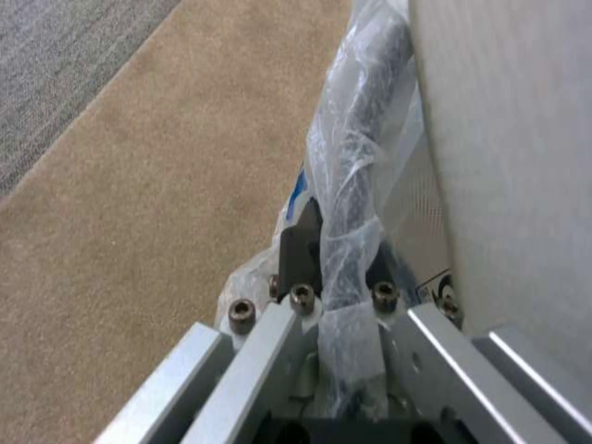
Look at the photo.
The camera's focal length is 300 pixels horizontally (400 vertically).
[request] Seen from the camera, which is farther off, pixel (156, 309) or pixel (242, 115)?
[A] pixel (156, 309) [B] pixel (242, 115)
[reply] B
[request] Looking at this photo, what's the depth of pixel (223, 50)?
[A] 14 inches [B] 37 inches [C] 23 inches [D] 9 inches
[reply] C
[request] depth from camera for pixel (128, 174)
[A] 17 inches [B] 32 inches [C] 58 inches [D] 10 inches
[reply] A
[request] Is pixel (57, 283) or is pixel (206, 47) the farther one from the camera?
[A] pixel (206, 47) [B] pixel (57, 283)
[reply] A
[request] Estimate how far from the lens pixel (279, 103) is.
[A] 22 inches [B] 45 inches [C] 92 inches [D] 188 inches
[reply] A
